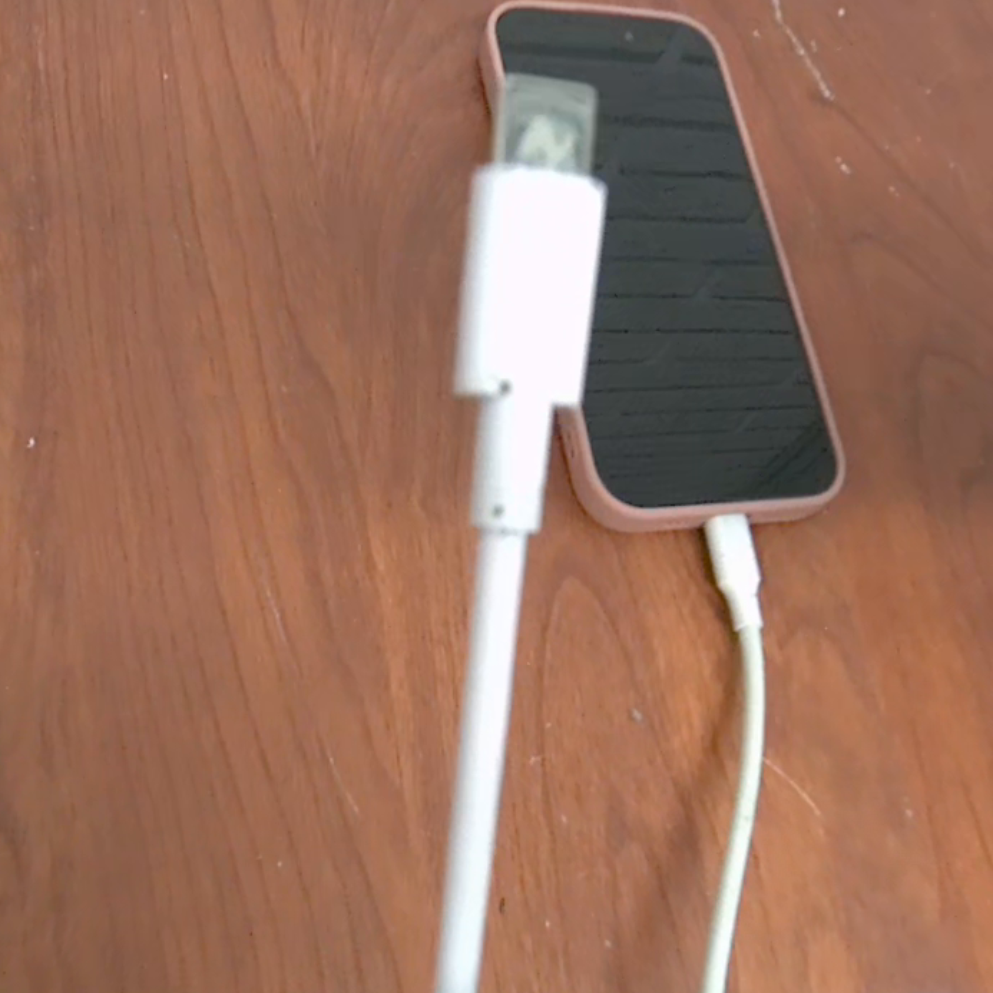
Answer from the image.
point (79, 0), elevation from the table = 0.0 cm
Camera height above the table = 19.8 cm
